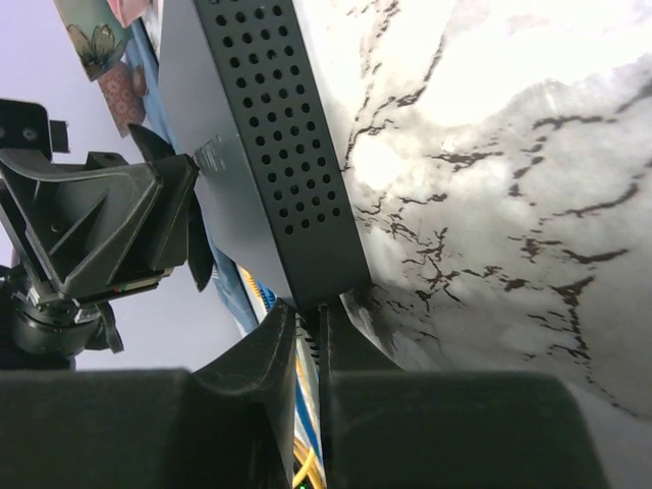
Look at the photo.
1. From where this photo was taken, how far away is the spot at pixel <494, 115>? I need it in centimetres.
6.1 cm.
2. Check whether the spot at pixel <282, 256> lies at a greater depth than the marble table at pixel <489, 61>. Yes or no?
Yes.
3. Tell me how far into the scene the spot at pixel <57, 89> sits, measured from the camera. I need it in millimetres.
608 mm.
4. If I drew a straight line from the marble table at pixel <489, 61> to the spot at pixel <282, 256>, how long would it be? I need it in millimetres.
71 mm.
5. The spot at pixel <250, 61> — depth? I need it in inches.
3.9 in.
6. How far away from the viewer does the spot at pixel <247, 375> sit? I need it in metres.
0.075 m.
